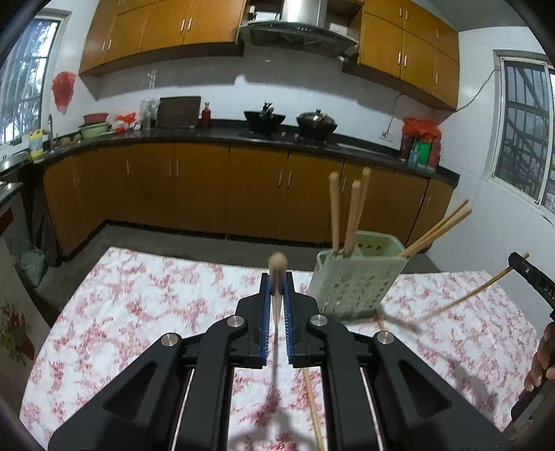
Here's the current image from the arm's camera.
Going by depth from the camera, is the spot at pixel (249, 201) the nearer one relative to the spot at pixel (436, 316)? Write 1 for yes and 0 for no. 0
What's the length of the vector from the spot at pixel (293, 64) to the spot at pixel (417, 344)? 202.2cm
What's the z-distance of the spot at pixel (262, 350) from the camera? 6.4cm
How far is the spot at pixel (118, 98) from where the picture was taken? 145.9cm
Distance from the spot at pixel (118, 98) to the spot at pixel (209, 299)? 237.0cm
